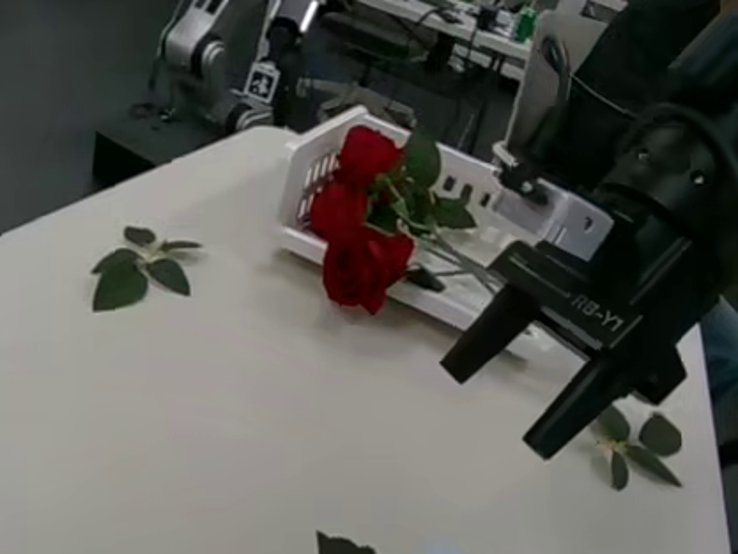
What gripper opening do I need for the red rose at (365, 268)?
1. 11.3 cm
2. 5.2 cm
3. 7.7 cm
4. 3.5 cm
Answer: 3
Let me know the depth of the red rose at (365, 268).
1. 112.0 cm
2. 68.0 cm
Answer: 2
